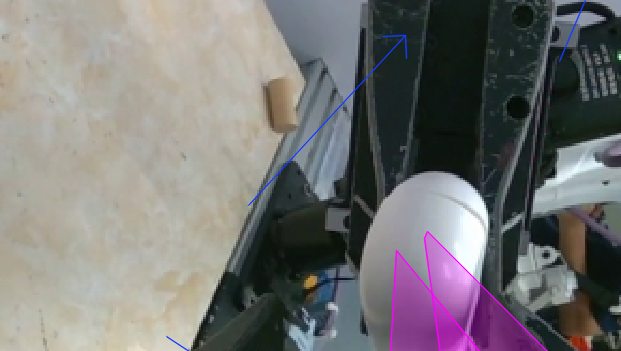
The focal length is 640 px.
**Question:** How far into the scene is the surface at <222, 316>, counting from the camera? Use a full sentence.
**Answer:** The distance from the camera to the surface at <222, 316> comes out to 495 mm.

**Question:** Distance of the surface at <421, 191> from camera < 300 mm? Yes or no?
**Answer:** Yes.

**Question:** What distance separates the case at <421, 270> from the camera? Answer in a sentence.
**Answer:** Looking through the camera, the case at <421, 270> is about 124 mm away.

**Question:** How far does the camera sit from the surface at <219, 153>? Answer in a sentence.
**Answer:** From the look of it, the surface at <219, 153> is 559 mm from the camera.

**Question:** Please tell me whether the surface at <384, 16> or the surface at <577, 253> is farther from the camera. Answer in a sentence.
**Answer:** Between the surface at <577, 253> and the surface at <384, 16>, the one that lies farther from the camera is the surface at <577, 253>.

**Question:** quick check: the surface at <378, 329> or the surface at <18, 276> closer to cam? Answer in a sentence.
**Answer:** Looking at the surface at <378, 329> and the surface at <18, 276>, the camera sits closer to the surface at <378, 329>.

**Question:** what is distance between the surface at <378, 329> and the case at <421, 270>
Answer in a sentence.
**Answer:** The segment joining the surface at <378, 329> and the case at <421, 270> has a length of 18 mm.

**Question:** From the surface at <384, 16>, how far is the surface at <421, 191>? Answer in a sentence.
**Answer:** The 3D distance between the surface at <384, 16> and the surface at <421, 191> comes to 106 mm.

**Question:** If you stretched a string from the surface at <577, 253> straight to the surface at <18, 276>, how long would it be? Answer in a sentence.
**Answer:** The real-world distance between the surface at <577, 253> and the surface at <18, 276> is approximately 1245 mm.

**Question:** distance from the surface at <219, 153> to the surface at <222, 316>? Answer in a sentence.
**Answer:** The straight-line distance between the surface at <219, 153> and the surface at <222, 316> is 143 mm.

